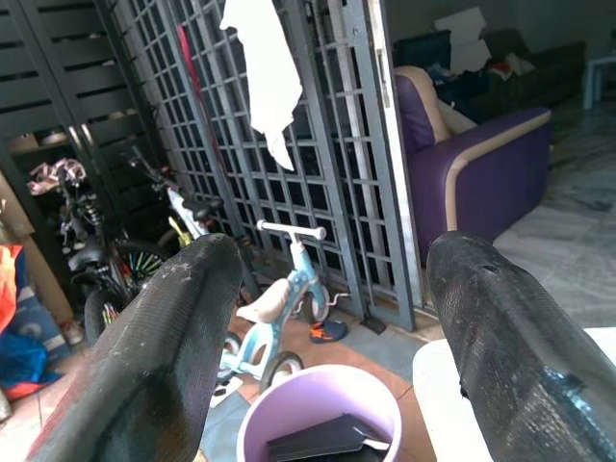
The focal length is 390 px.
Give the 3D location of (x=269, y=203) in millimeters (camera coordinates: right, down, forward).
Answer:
(-171, -113, 1610)

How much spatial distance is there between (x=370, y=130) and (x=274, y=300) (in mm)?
581

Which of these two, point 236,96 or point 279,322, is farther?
point 236,96

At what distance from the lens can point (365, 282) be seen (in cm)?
137.2

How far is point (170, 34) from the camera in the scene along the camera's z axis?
61.53 inches

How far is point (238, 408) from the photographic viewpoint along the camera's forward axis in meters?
1.18

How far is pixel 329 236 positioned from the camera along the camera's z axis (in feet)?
4.55

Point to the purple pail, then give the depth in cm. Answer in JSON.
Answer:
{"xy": [327, 413], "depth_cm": 89.6}

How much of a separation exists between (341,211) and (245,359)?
553 millimetres

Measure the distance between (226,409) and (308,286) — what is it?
46.0 cm

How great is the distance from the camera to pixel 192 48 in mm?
1572

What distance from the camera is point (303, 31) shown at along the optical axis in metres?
1.04

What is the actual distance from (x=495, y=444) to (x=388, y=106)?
3.753 ft

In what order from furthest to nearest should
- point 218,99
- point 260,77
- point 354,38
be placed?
point 218,99
point 260,77
point 354,38

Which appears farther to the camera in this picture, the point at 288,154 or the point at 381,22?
the point at 288,154

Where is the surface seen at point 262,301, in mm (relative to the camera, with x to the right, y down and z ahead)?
(-149, 218, 1204)

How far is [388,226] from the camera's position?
115.3 centimetres

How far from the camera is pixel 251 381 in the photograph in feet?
4.15
